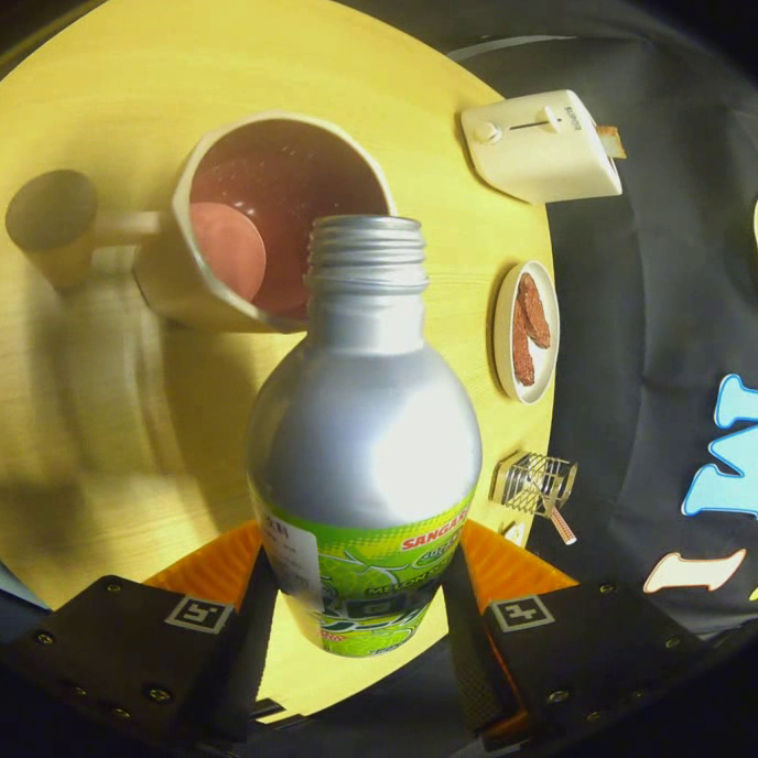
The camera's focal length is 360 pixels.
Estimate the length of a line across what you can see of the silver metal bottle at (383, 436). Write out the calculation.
Actual size ~ 5.7 cm
Edges: (249, 436), (479, 436)
Size in the image = 479 - 249 = 230 px
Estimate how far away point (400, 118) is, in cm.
27.1
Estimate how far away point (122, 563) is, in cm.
16.1
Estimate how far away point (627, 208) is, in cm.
45.1
